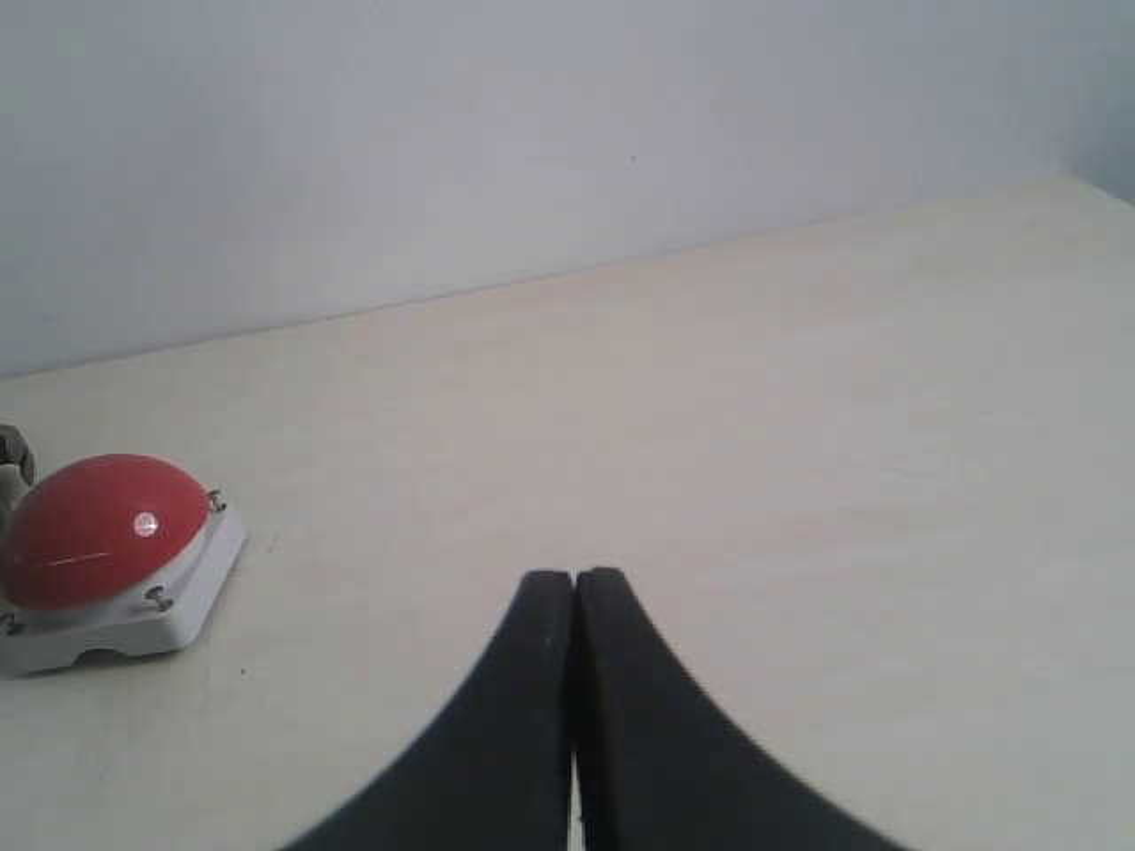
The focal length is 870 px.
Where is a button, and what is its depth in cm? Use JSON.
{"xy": [89, 525], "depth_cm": 37.8}
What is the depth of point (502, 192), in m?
0.654
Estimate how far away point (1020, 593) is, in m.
0.342
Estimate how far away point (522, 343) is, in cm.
59.9
